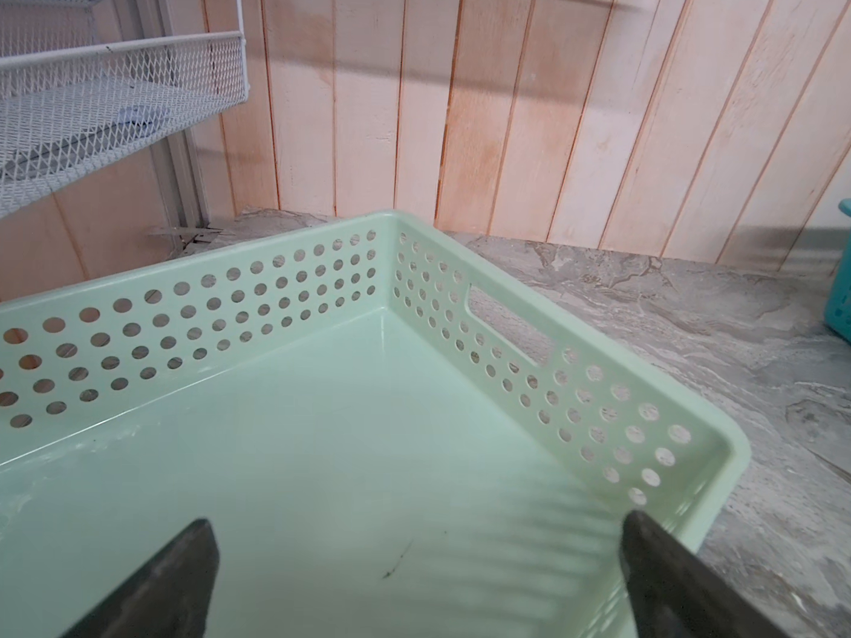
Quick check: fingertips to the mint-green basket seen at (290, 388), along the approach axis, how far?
approx. 161 millimetres

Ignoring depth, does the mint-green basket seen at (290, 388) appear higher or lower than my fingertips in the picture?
higher

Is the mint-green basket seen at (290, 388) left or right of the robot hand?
left

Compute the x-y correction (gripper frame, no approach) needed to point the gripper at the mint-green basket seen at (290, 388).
83 millimetres left, 83 millimetres down

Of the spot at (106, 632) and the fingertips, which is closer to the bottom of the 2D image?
the spot at (106, 632)

